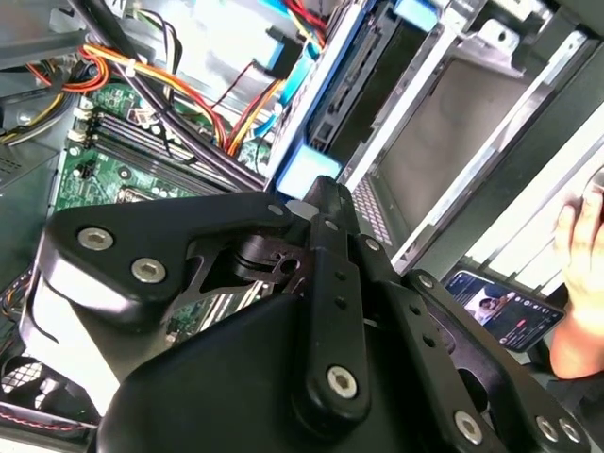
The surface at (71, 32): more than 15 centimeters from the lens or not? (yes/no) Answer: yes
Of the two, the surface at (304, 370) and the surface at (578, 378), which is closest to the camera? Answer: the surface at (304, 370)
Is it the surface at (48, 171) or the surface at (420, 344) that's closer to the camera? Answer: the surface at (420, 344)
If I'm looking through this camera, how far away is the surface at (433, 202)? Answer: 22.3 centimeters
